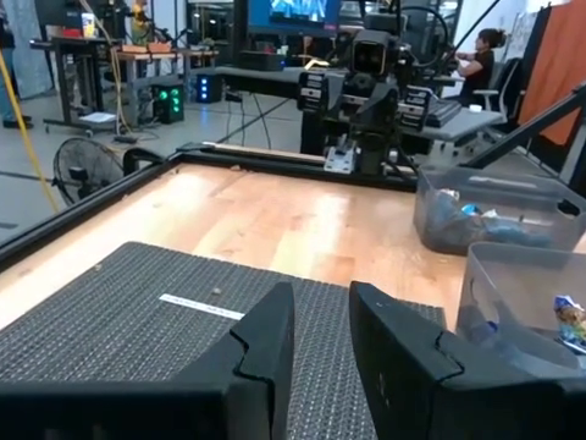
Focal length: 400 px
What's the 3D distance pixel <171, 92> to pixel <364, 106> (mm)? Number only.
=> 3881
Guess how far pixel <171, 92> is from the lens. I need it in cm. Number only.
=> 396.5
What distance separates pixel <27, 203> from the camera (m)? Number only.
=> 2.264
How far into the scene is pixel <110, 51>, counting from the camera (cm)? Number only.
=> 333.3
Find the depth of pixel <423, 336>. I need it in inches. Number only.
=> 2.9
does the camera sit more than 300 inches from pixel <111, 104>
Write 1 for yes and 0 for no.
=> 0
